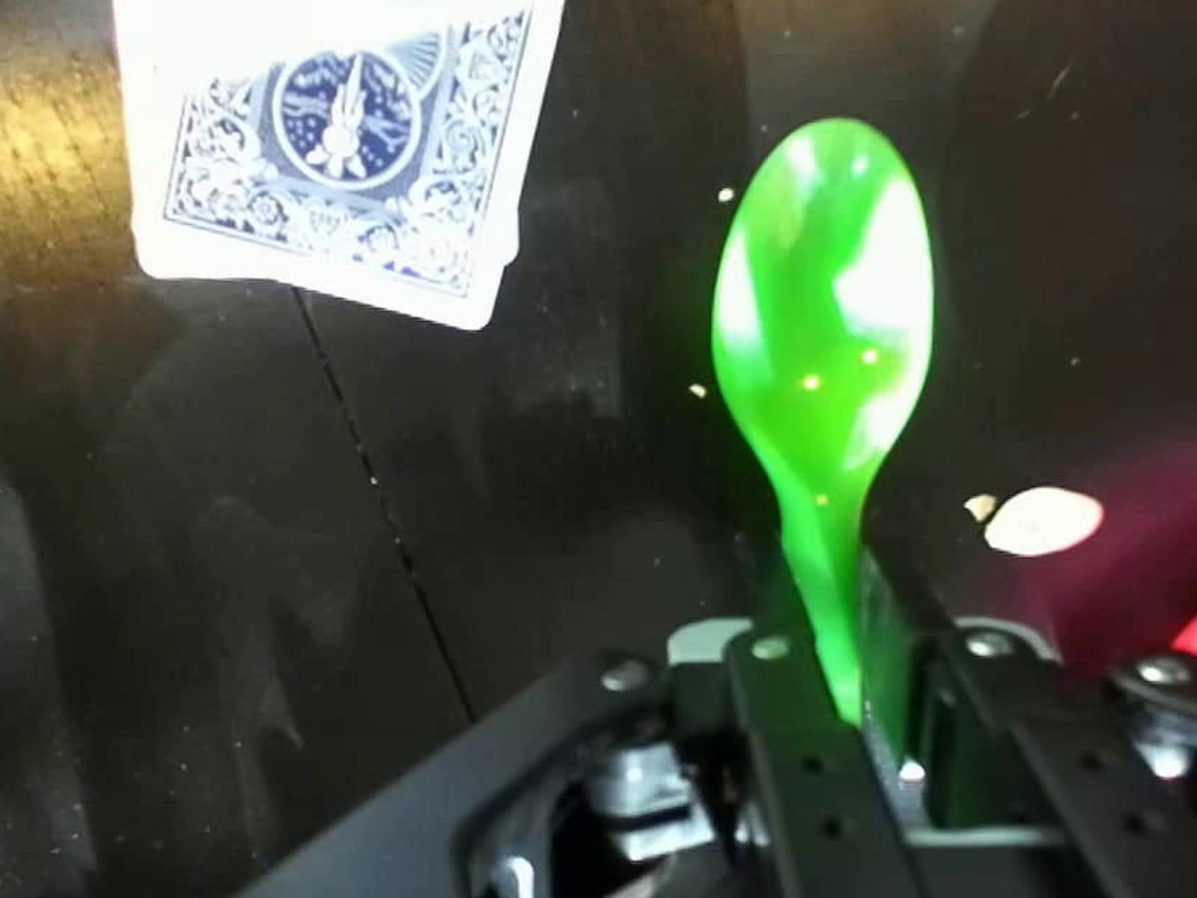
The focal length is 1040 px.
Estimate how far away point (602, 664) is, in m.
0.121
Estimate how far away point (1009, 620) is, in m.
0.209
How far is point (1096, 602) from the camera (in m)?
0.209
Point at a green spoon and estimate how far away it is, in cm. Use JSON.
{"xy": [824, 324], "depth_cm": 15.5}
